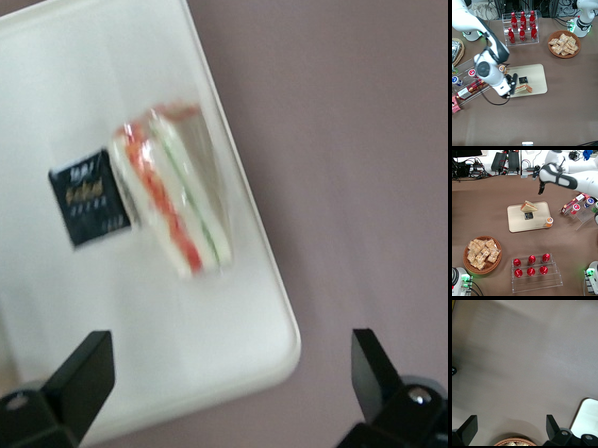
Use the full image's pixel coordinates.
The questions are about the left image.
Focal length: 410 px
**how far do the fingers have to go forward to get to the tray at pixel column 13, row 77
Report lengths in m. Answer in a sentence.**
Counting only the direction the gripper points, the tray at pixel column 13, row 77 is ahead of the jaw tips by 0.238 m.

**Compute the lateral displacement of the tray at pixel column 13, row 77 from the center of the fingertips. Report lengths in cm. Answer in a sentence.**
Compared with the fingertips, the tray at pixel column 13, row 77 sits off to the side by 22.1 cm to the left.

